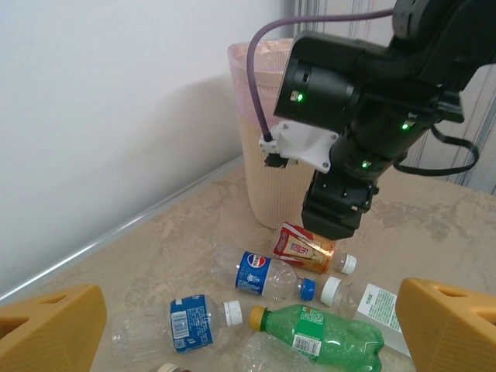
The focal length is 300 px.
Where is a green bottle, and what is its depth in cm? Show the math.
Location: (336, 341)
Edge pixels: (249, 317), (378, 353)
Size in pixels = √((378 - 249)² + (353 - 317)²) = 134 px
True size ≈ 15.5 cm
Depth = focal length · true size / size in pixels = 300 · 15.5 / 134 = 34.7 cm
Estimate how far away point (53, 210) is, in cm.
57.8
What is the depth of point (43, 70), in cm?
48.6
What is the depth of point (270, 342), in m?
0.35
